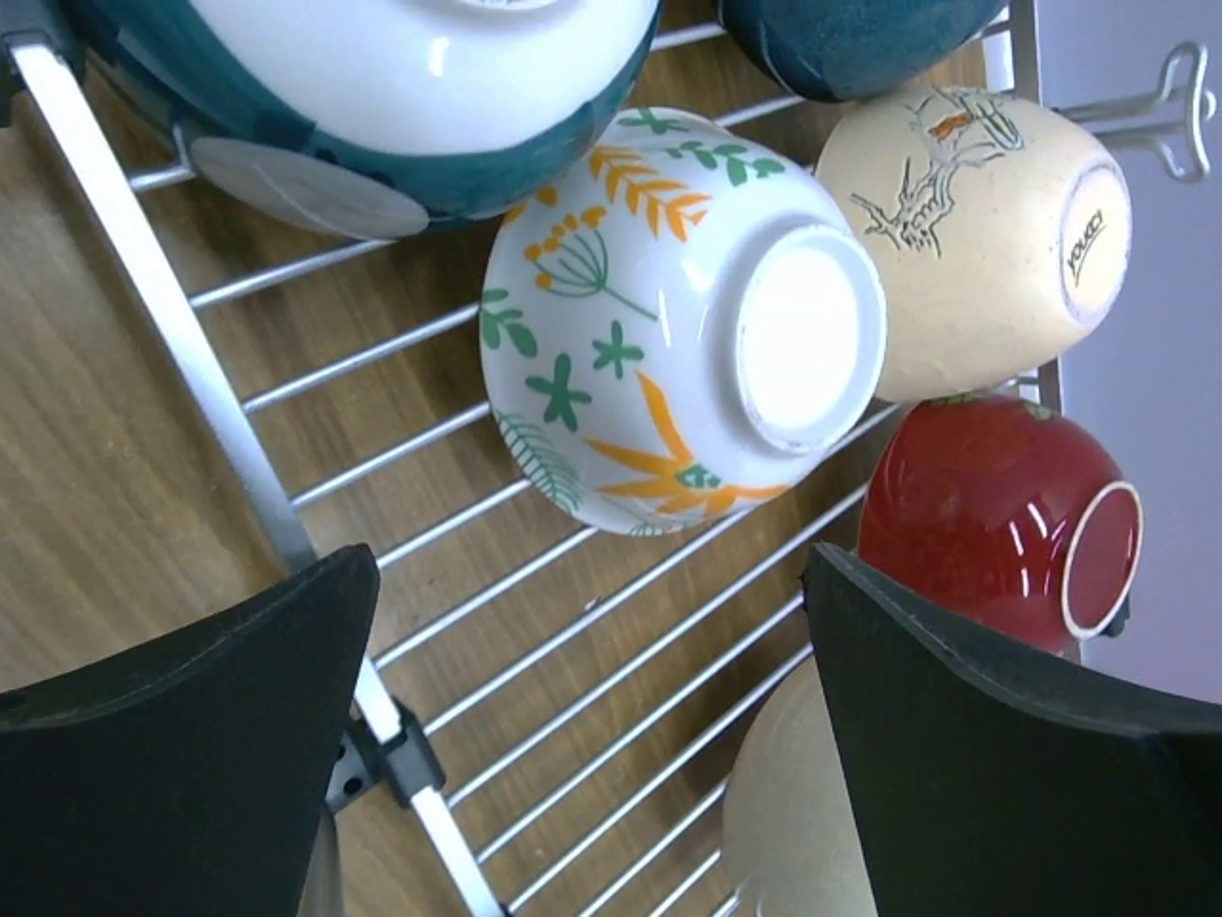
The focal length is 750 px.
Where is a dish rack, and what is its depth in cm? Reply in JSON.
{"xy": [669, 874], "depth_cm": 32.2}
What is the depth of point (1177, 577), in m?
0.45
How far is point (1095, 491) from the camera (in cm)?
25.7
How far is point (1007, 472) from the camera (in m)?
0.27
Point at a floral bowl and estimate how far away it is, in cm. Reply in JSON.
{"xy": [684, 310], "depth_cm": 16.3}
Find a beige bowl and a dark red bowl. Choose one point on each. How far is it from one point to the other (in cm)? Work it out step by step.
Beige bowl: at (986, 205), depth: about 21.6 cm
Dark red bowl: at (999, 514), depth: about 26.1 cm
Offset in the image plane: about 9.7 cm
Depth offset = 26.1 - 21.6 = 4.5 cm
Straight-line distance = sqrt(offset in the image plane^2 + depth offset^2) = sqrt(9.7^2 + 4.5^2) = 10.7 cm
